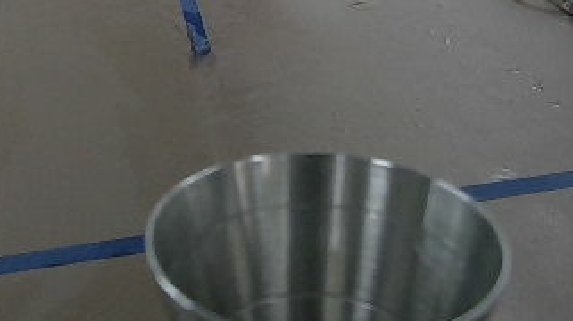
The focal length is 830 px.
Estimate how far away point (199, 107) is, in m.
0.400
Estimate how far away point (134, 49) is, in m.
0.468
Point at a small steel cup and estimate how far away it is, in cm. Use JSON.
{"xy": [327, 295], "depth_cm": 21.3}
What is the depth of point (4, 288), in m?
0.291
